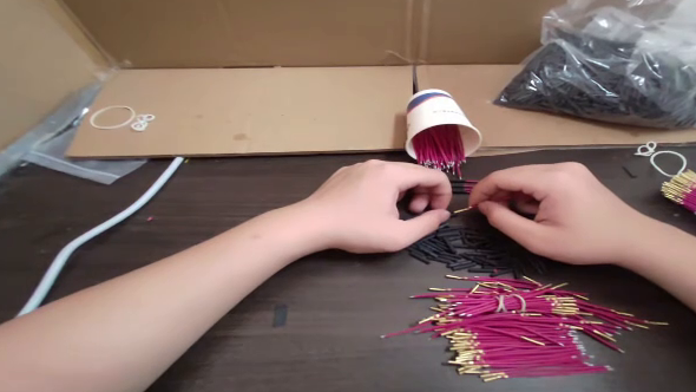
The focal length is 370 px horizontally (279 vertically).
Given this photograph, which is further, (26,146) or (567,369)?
(26,146)

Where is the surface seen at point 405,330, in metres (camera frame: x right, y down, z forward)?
(0.045, 0.130, 0.279)

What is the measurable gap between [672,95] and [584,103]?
3.24 inches

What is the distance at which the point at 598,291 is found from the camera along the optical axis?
0.275 m

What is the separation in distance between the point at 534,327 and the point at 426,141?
0.242 metres

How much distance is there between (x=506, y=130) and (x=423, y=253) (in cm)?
22.3

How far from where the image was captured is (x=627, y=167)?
36.3 centimetres

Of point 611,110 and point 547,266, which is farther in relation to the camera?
point 611,110

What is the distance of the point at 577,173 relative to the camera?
25.5cm

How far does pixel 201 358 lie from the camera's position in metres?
0.289

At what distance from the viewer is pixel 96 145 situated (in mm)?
440

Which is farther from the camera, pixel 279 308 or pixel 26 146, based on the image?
pixel 26 146

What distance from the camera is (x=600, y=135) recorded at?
1.270 ft

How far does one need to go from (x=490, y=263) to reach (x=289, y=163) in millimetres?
241

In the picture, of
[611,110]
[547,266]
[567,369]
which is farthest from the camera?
[611,110]

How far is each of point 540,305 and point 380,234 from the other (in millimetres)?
137

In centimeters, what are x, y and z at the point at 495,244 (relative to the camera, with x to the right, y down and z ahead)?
(12.9, 5.5, 30.9)

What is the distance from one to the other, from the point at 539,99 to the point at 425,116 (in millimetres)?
152

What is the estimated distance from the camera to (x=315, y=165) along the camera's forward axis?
1.326 feet

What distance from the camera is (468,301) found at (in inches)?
10.68

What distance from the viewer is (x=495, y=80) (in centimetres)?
46.4

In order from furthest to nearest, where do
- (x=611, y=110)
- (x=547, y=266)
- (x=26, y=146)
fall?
(x=26, y=146)
(x=611, y=110)
(x=547, y=266)

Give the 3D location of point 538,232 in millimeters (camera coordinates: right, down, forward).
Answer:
(144, 37, 262)
